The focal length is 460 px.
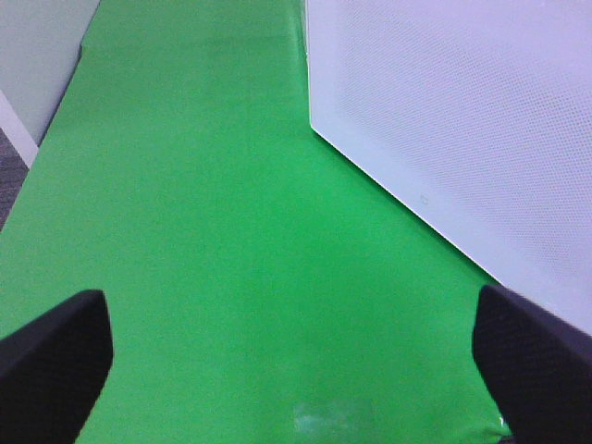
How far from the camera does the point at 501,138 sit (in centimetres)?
32.7

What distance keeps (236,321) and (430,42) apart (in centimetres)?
27.6

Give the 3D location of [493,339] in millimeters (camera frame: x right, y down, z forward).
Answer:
(48, 33, 112)

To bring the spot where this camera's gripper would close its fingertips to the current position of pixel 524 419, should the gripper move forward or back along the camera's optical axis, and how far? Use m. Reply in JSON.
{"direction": "back", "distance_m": 0.021}

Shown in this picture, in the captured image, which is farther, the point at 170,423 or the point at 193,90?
the point at 193,90

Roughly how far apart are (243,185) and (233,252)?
9.5 cm

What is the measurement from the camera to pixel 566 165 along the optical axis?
11.53 inches

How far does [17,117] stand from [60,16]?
0.716 ft

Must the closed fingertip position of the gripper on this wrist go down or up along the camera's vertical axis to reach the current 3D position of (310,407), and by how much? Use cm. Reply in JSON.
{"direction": "down", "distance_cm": 12.3}

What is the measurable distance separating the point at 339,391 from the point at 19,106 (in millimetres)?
521

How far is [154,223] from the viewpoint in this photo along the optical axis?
48.5 centimetres

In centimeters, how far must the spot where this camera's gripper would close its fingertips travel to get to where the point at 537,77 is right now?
24.5

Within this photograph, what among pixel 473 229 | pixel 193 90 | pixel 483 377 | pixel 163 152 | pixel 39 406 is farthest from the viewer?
pixel 193 90

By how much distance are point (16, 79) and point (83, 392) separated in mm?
596

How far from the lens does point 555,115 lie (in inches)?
11.17

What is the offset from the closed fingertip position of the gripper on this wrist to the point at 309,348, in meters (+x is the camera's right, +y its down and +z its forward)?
(0.013, 0.089, 0.257)

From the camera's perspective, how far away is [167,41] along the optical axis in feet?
2.483

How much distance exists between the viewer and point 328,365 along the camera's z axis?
14.41 inches

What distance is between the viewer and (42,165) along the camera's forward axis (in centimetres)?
56.4

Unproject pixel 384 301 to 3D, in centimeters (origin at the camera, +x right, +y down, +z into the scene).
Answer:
(7.9, 8.7, 40.3)

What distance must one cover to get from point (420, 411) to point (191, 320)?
7.89 inches

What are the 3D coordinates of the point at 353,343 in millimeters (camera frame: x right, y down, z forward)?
(49, 117, 377)

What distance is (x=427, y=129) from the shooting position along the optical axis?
15.33 inches

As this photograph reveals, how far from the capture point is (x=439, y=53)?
0.341 metres

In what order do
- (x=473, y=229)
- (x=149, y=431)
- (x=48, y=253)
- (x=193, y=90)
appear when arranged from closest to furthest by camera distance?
1. (x=149, y=431)
2. (x=473, y=229)
3. (x=48, y=253)
4. (x=193, y=90)

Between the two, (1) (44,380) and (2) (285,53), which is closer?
(1) (44,380)

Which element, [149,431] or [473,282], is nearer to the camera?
[149,431]
